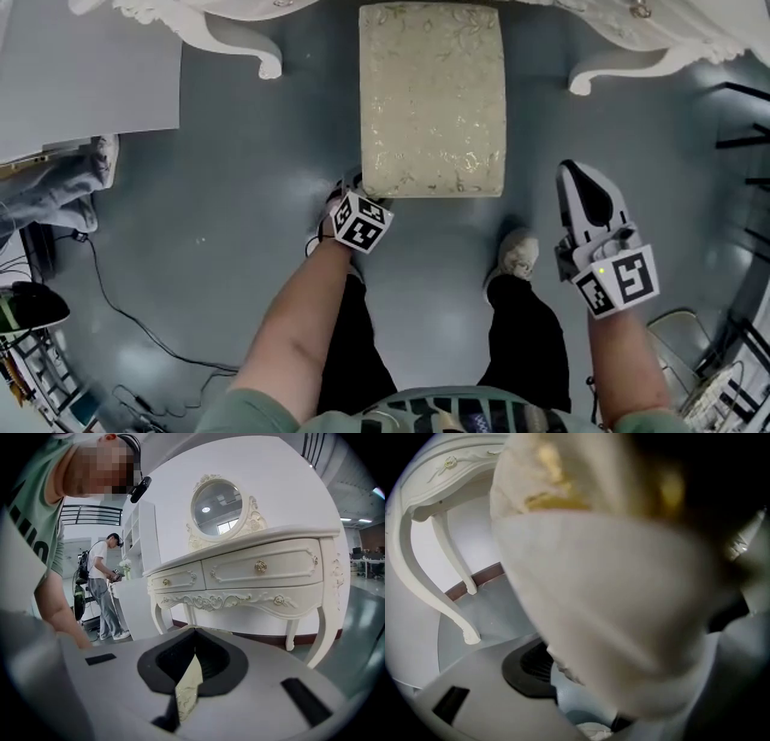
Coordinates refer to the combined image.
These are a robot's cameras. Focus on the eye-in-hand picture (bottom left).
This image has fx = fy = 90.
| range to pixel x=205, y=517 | 679 millimeters |
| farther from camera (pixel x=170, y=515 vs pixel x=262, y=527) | pixel x=170, y=515 |
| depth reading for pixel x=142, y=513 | 936 millimeters |
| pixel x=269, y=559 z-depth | 197 millimeters |
